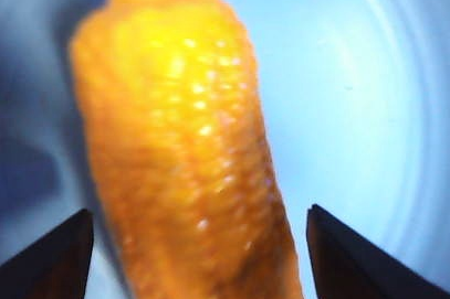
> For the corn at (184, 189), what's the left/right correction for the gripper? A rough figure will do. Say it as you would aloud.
left by six millimetres
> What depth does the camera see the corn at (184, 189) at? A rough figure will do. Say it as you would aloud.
one hundred twenty-eight millimetres
